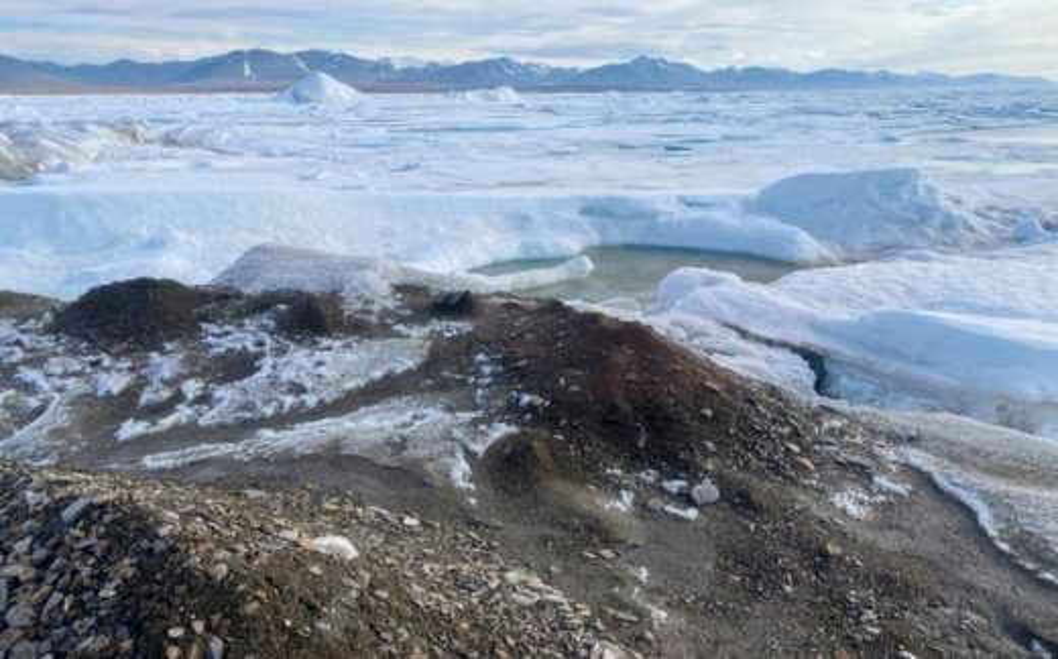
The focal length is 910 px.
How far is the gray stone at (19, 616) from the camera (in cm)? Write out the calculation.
Endpoints: (4, 615), (35, 615)
Actual size ≈ 11.9 cm
Size in the image = 35 − 4 = 31 px
Distance = focal length × actual size / size in the image = 910 × 11.9 / 31 = 349.3 cm
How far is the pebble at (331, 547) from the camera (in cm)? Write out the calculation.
Endpoints: (309, 541), (358, 553)
Actual size ≈ 24.2 cm
Size in the image = √((358 − 309)² + (553 − 541)²) = 50 px
Distance = focal length × actual size / size in the image = 910 × 24.2 / 50 = 440.4 cm
